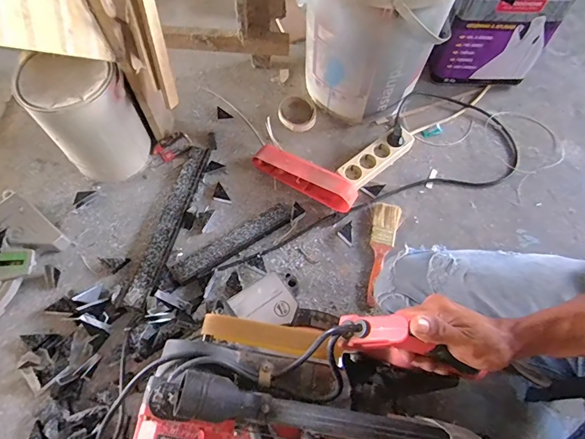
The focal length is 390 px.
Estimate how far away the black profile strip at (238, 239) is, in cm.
81.9
